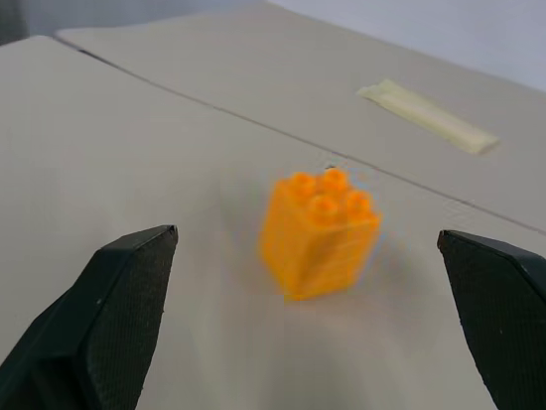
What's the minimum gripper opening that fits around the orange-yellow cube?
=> About 5.1 centimetres, judging by the image.
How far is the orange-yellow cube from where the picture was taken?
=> About 14.0 centimetres from the camera.
